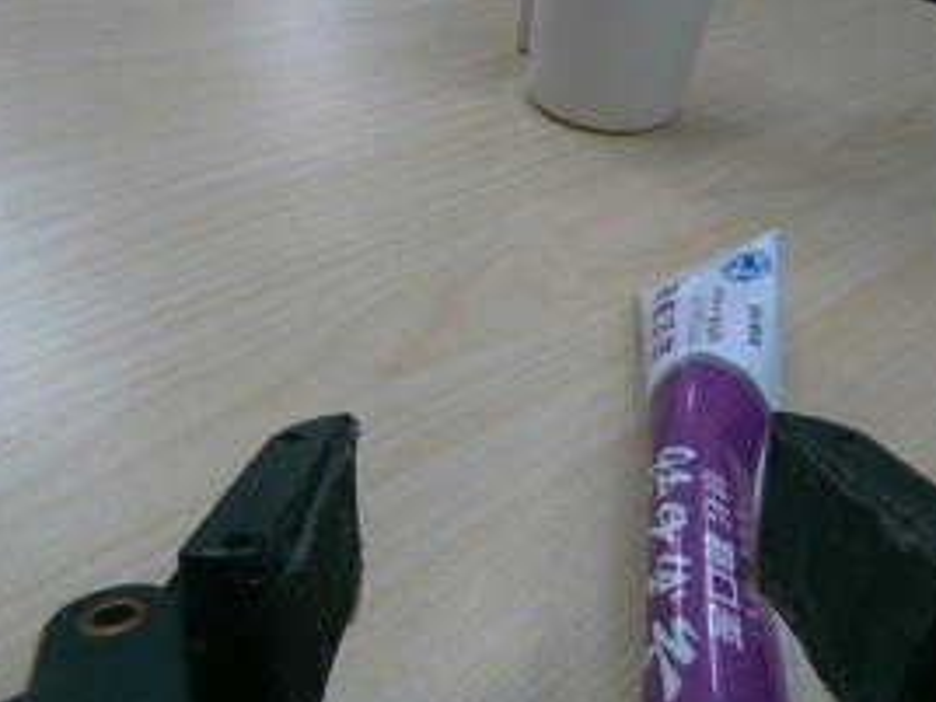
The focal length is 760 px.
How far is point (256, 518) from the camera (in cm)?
7.4
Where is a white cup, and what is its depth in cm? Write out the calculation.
Location: (616, 40)
Edges: (529, 62), (693, 62)
Size in the image = 693 - 529 = 164 px
Physical size ~ 6.8 cm
Distance from the camera = focal length * physical size / size in the image = 760 * 6.8 / 164 = 31.5 cm
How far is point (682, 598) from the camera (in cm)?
12.9
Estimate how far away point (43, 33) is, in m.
0.337
